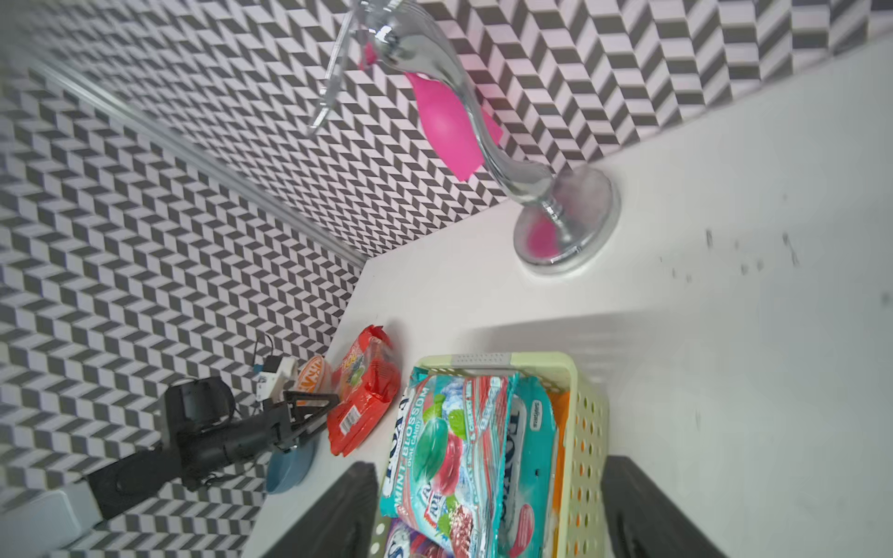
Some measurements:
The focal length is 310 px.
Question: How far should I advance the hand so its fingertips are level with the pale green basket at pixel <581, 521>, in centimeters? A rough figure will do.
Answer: 6 centimeters ahead.

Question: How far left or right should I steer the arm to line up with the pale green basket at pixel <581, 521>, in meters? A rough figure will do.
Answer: 0.07 meters right to line up with the pale green basket at pixel <581, 521>.

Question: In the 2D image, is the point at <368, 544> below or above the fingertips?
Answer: The point at <368, 544> appears below the fingertips in the 2D image.

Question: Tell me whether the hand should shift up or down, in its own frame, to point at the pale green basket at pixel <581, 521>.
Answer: To aim directly at the pale green basket at pixel <581, 521>, the end effector must shift, in its own frame, down.

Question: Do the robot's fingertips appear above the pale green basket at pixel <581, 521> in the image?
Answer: Yes.

